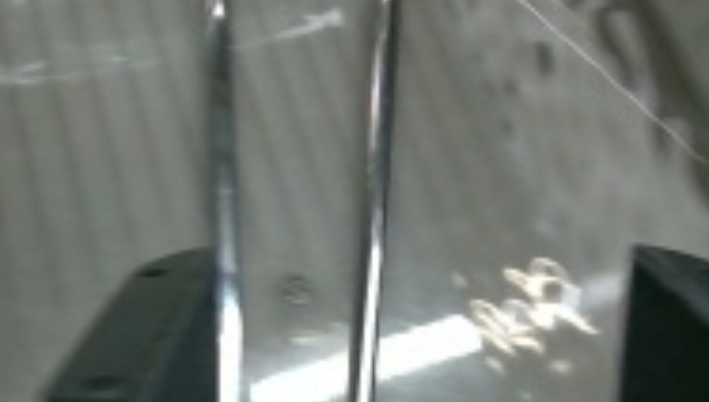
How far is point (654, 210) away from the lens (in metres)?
0.186

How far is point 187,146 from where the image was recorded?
225 millimetres

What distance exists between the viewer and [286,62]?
24.3cm

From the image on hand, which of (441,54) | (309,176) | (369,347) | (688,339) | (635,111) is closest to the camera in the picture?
(688,339)

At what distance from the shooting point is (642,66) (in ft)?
0.591

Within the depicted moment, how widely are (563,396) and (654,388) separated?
0.120 metres

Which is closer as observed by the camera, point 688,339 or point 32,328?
point 688,339

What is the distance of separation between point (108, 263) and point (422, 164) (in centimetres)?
9.0

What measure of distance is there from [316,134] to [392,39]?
4.3 cm

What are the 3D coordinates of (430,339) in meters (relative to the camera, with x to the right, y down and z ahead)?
(0.020, 0.036, 0.211)

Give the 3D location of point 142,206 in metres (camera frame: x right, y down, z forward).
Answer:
(-0.055, 0.002, 0.214)

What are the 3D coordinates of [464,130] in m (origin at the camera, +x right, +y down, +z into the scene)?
(0.032, -0.020, 0.242)

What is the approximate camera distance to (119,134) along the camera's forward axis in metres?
0.223

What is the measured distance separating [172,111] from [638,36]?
122mm

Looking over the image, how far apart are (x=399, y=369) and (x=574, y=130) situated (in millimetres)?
75

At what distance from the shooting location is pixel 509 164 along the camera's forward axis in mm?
238

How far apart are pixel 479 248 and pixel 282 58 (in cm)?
7.9

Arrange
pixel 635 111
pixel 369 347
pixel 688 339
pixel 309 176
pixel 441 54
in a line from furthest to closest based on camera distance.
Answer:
pixel 441 54, pixel 309 176, pixel 369 347, pixel 635 111, pixel 688 339

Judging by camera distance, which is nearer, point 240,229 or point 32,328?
point 32,328

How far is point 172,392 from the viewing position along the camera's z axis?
7.7 centimetres

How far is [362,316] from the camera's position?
0.689 feet

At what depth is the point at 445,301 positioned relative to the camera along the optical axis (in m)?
0.216

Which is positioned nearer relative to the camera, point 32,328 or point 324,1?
point 32,328
